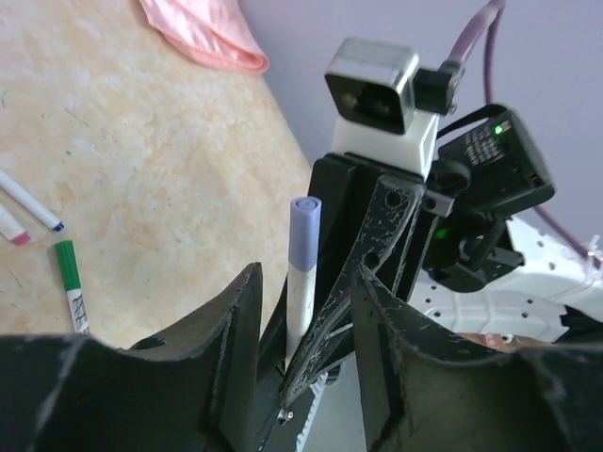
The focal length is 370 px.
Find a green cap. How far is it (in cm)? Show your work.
Location: (66, 253)
Opposite edges: (63, 241), (72, 289)
Size in the image = sqrt((72 - 63)^2 + (289 - 241)^2) = 49 px
Actual size ≈ 3.9 cm
Distance = focal length * actual size / size in the image = 370 * 3.9 / 49 = 29.4 cm
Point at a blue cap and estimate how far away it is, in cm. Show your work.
Location: (304, 228)
Opposite edges: (303, 270), (306, 197)
Size in the image = sqrt((306 - 303)^2 + (270 - 197)^2) = 73 px
Actual size ≈ 3.1 cm
Distance = focal length * actual size / size in the image = 370 * 3.1 / 73 = 15.7 cm
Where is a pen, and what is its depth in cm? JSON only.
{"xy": [9, 185], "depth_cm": 27.6}
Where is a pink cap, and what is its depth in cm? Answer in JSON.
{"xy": [22, 239], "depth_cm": 27.2}
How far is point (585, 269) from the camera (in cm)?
34.7
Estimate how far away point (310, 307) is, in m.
0.17
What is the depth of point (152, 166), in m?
0.40
